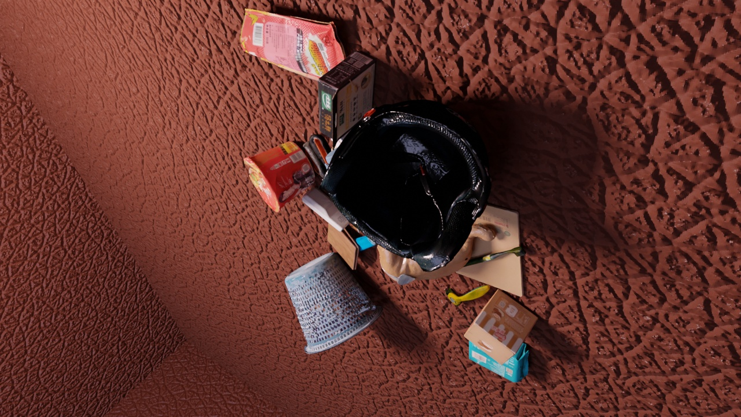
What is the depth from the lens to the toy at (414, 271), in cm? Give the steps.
Opposite edges: (379, 260), (496, 234)
True size parallel to the image plane ~ 22.5 cm
Size in the image = sqrt((496 - 379)**2 + (260 - 234)**2) = 120 px
Focal length ~ 530 px
Depth = focal length * true size / size in the image = 530 * 22.5 / 120 = 99.4 cm
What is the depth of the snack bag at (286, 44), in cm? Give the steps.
Opposite edges: (239, 38), (345, 56)
True size parallel to the image plane ~ 18.9 cm
Size in the image = sqrt((345 - 239)**2 + (56 - 38)**2) = 108 px
Depth = focal length * true size / size in the image = 530 * 18.9 / 108 = 92.8 cm
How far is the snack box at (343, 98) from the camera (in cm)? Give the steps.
Opposite edges: (319, 119), (375, 65)
True size parallel to the image plane ~ 13.0 cm
Size in the image = sqrt((375 - 319)**2 + (119 - 65)**2) = 78 px
Depth = focal length * true size / size in the image = 530 * 13.0 / 78 = 88.3 cm
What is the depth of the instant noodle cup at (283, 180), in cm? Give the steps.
Opposite edges: (245, 157), (279, 211)
True size parallel to the image plane ~ 13.9 cm
Size in the image = sqrt((279 - 245)**2 + (211 - 157)**2) = 64 px
Depth = focal length * true size / size in the image = 530 * 13.9 / 64 = 115.1 cm
